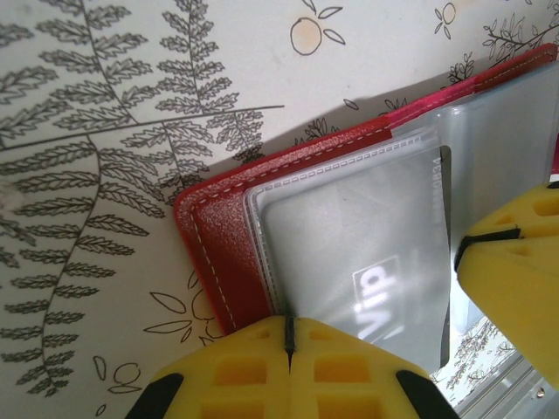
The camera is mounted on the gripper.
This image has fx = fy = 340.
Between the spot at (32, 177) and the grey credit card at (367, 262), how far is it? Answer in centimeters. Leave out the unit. 8.1
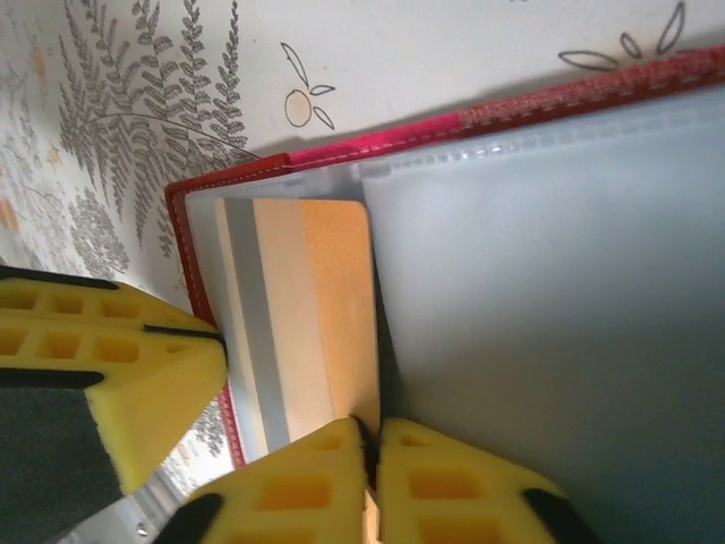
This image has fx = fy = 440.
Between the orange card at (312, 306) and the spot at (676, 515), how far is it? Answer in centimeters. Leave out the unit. 7.2
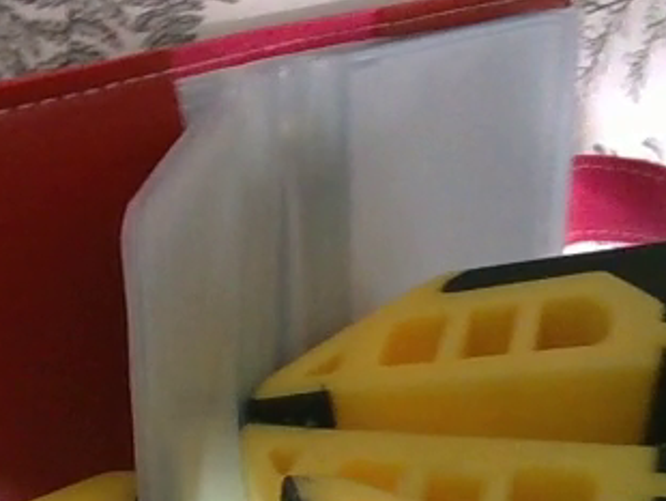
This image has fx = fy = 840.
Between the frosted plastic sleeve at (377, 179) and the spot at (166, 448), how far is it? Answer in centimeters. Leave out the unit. 6.7
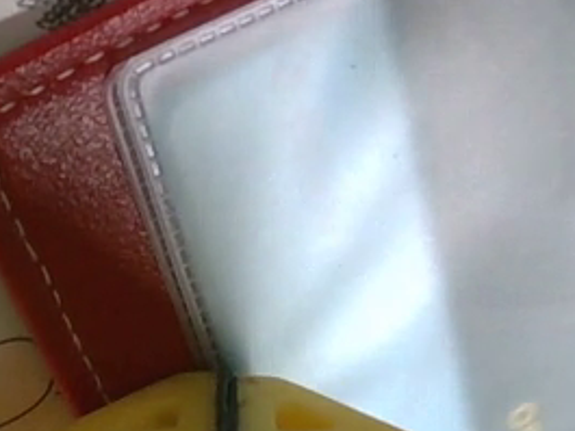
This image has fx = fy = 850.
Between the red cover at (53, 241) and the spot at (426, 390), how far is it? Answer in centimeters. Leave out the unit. 5.3
